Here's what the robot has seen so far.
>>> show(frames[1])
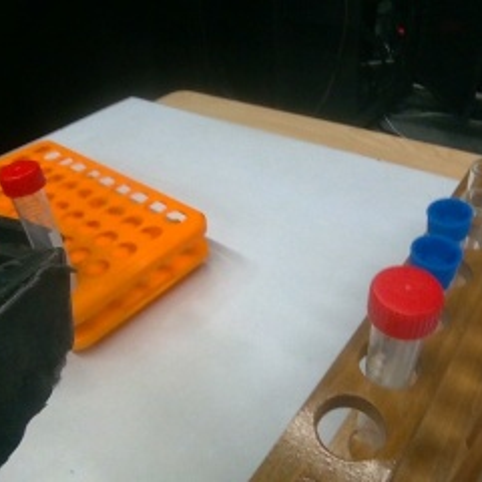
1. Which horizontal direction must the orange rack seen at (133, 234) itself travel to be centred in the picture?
Right
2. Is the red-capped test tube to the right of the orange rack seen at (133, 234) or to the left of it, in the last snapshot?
Right
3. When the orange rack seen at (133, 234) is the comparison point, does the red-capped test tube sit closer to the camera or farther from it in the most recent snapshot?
Closer
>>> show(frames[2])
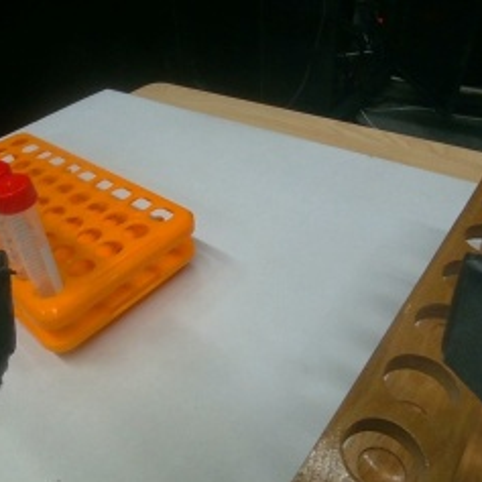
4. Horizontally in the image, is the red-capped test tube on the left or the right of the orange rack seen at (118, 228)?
Left
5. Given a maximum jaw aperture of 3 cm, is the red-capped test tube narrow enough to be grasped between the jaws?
Yes
